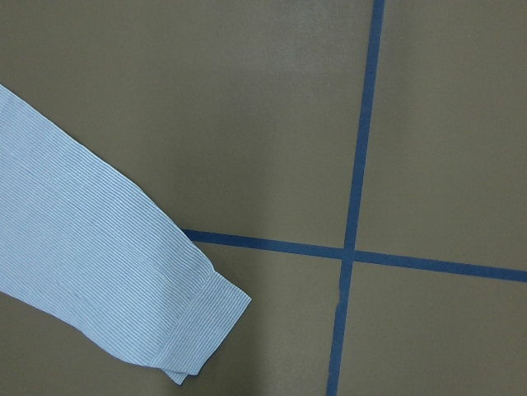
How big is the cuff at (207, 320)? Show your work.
Physical span ≈ 10.4 cm
Edges: (169, 375), (232, 285)
Span in pixels = sqrt((232 - 169)^2 + (375 - 285)^2) = 110 px
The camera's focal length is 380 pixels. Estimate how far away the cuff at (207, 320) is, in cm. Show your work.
Depth = focal length * physical span / span in pixels = 380 * 10.4 / 110 = 35.9 cm
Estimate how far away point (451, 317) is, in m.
0.340
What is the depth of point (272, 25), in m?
0.352
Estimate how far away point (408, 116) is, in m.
0.343
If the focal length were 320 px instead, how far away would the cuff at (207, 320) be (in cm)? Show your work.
Depth = focal length * physical span / span in pixels = 320 * 10.4 / 110 = 30.3 cm
